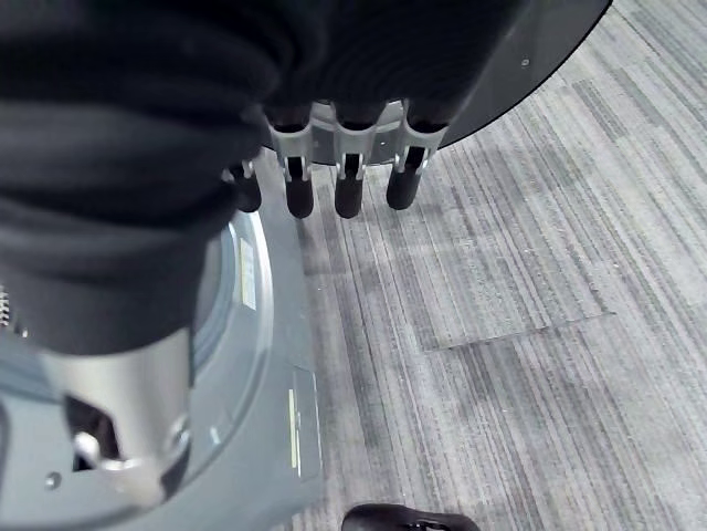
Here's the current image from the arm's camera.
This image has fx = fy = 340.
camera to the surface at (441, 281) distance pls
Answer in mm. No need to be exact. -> About 599 millimetres from the camera.
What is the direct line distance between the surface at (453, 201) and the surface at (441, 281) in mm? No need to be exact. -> They're about 165 millimetres apart.
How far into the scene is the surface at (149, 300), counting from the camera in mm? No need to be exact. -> I'd estimate 66 millimetres.
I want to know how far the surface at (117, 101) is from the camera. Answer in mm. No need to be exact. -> It's about 48 millimetres away.
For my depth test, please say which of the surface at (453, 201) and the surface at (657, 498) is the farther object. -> The surface at (453, 201) lies farther out.
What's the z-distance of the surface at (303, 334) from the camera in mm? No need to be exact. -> Maybe 592 millimetres.
